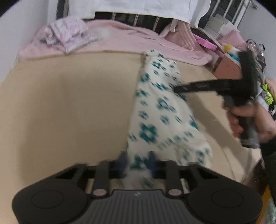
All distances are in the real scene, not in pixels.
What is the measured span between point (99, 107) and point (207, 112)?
0.880 ft

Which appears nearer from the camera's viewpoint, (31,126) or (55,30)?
(31,126)

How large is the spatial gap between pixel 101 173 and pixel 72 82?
245 mm

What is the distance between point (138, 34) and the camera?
54.3cm

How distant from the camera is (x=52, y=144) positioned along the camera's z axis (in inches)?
6.30

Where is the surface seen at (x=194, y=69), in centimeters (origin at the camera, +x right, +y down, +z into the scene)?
(24.7, -24.3, 48.9)

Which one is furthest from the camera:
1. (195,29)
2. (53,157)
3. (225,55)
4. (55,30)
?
(195,29)

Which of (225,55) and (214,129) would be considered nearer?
(214,129)

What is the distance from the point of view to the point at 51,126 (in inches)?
6.92

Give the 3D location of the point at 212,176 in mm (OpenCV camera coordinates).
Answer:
(50, 35, 72)

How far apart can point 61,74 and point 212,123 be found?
393 millimetres

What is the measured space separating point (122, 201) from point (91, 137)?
0.488 ft

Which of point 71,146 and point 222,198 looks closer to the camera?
point 222,198

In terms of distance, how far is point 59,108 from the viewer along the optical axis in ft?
0.660

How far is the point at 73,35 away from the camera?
0.304 meters

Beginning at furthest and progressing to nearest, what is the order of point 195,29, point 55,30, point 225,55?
point 195,29
point 225,55
point 55,30

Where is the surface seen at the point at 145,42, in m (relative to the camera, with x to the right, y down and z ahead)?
(0.037, -0.372, 0.495)

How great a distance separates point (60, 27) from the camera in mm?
267

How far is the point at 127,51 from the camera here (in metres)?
0.396

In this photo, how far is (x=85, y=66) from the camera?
0.971 ft

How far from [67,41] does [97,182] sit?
0.428 m

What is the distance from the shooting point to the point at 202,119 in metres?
0.284

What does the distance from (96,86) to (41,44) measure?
0.330 m
